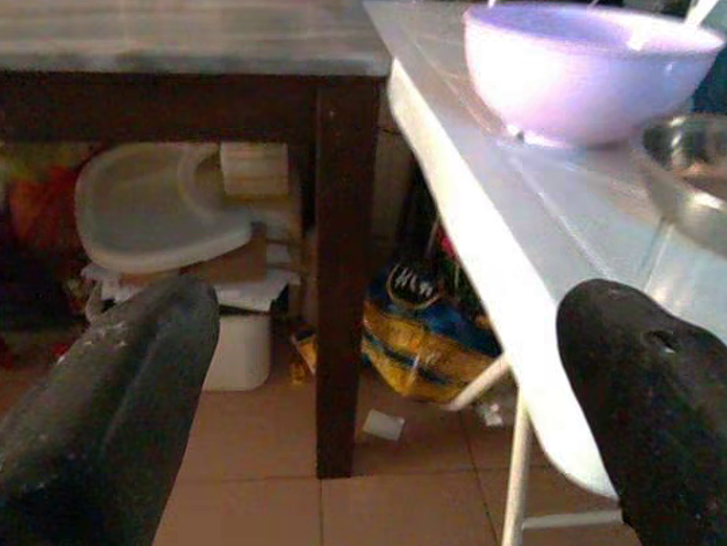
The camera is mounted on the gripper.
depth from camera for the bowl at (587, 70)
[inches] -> 10.9
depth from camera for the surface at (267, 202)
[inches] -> 42.3
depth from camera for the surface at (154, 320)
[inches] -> 3.0
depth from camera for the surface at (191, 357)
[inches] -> 3.3
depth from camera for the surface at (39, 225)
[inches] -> 40.4
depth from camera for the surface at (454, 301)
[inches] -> 37.2
